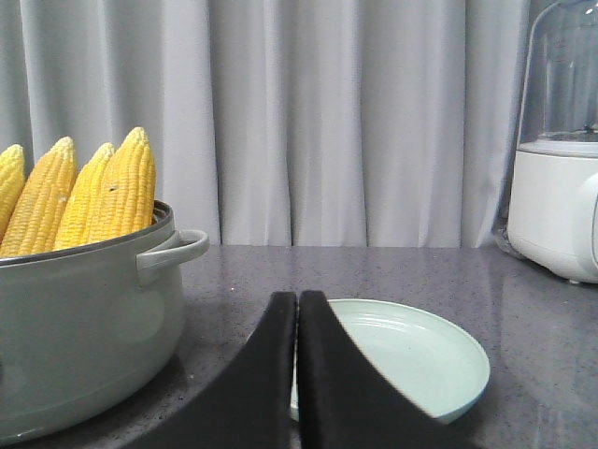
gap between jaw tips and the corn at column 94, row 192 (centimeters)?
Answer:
36.2 centimetres.
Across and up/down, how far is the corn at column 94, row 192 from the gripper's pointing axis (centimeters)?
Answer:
18.3 centimetres left / 6.8 centimetres down.
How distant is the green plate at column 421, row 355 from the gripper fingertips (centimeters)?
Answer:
31.4 centimetres.
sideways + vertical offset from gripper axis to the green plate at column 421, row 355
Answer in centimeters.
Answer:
10.7 centimetres right / 18.9 centimetres down.
